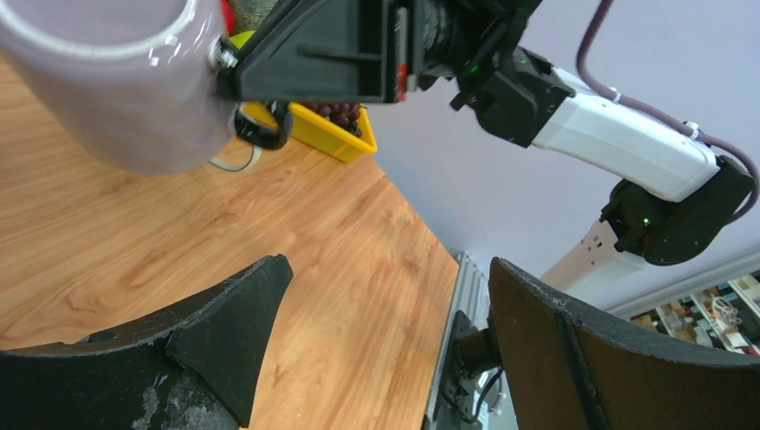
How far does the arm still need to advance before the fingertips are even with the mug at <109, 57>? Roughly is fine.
About 4 centimetres
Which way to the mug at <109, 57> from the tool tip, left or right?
Left
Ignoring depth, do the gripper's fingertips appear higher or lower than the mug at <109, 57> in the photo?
Lower
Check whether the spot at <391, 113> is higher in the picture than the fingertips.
Yes
